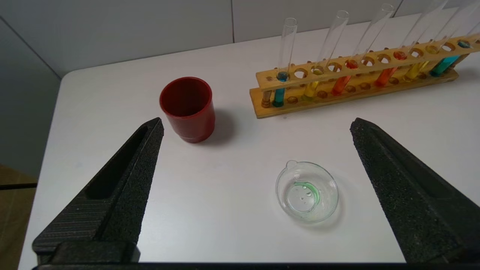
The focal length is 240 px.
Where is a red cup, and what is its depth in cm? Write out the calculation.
Position in the image: (185, 96)
Endpoints: (175, 79), (208, 137)
Span in the image = sqrt((208 - 175)^2 + (137 - 79)^2) = 67 px
Physical span ≈ 11.2 cm
Distance from the camera = focal length * physical span / span in the image = 240 * 11.2 / 67 = 40.1 cm
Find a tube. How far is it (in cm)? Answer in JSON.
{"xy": [377, 23], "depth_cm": 33.6}
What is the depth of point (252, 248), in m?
0.345
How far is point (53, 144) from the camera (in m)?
0.447
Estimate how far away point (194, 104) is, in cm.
44.6
